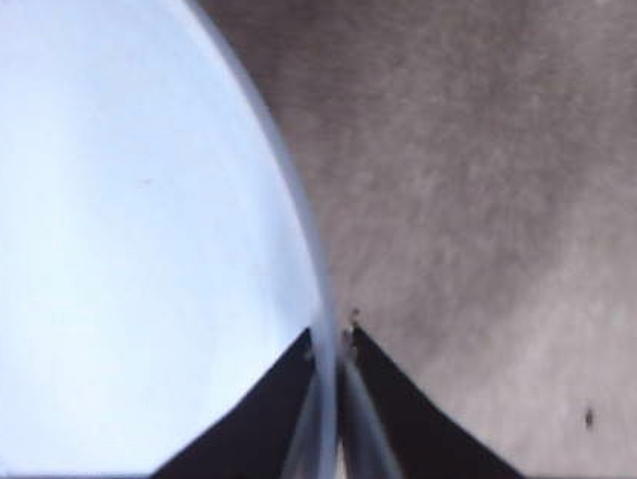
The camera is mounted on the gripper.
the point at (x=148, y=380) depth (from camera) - 0.18 meters
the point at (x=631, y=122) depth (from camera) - 0.19 meters
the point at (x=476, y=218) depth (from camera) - 0.21 meters
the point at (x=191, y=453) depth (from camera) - 0.09 meters
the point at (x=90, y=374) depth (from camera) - 0.19 meters
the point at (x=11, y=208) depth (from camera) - 0.18 meters
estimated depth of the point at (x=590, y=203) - 0.20 meters
